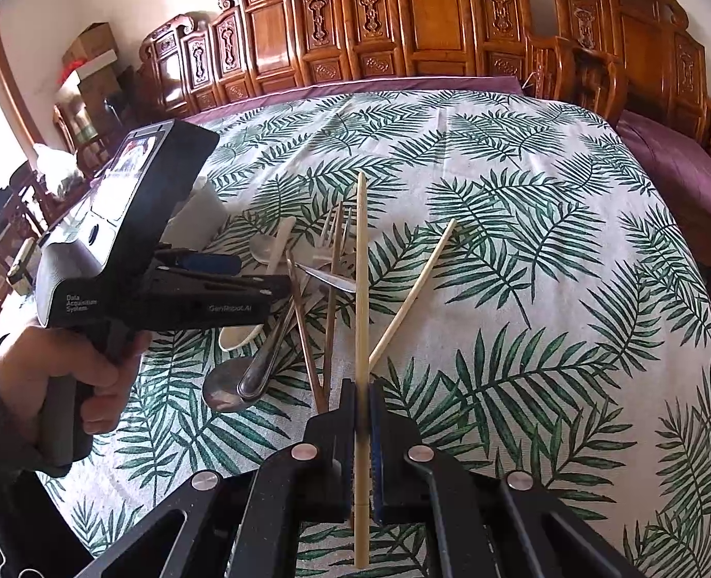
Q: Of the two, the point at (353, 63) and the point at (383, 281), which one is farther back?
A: the point at (353, 63)
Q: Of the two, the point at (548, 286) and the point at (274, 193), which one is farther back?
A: the point at (274, 193)
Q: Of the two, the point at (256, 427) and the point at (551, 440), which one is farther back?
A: the point at (256, 427)
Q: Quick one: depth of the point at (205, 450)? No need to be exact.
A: 177 mm
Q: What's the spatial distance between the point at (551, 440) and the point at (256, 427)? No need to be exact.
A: 182 mm
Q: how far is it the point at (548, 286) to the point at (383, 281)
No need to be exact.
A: 127 mm
